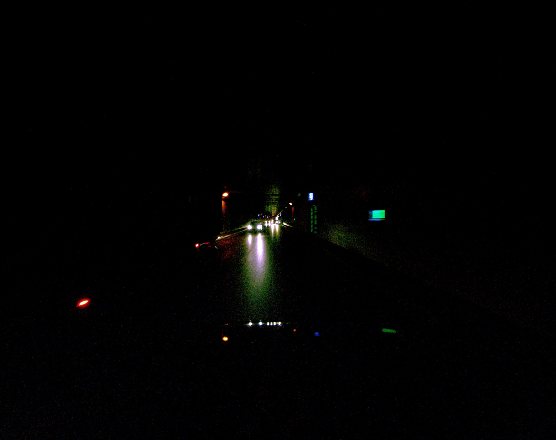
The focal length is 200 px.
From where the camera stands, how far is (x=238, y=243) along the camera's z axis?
47.5ft

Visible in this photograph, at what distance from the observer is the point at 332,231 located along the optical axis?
1004 centimetres

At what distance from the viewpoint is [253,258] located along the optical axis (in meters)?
8.61

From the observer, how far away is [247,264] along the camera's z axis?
24.6ft

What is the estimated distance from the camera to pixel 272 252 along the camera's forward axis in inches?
395

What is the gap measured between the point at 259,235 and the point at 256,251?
10796mm

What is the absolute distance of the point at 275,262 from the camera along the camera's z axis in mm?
7719

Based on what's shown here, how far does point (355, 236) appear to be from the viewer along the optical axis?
7.08 m

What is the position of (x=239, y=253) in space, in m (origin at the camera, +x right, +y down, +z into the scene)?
(-2.02, 1.58, 9.93)

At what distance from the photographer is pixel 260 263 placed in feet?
24.6

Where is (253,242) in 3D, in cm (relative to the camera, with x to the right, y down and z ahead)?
(-195, 152, 1464)

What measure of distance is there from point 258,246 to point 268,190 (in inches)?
354

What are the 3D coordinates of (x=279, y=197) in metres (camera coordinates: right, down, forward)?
(0.08, -3.29, 26.64)

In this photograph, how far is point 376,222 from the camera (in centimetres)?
559
